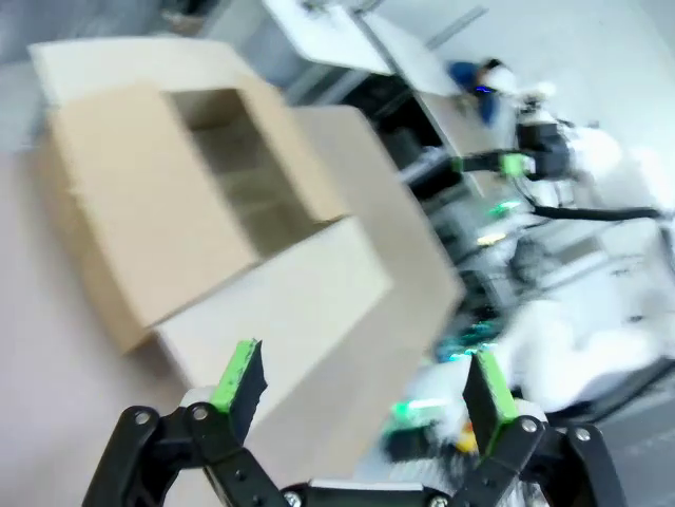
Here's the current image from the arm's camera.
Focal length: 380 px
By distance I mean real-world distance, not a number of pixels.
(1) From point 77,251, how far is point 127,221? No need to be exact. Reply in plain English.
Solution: The distance separating point 77,251 and point 127,221 is roughly 9 cm.
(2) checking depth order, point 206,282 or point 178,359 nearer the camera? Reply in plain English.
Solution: For point 206,282 versus point 178,359, closer to the camera is point 178,359.
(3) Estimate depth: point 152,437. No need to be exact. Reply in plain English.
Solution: Point 152,437 sits 9 cm from the camera.
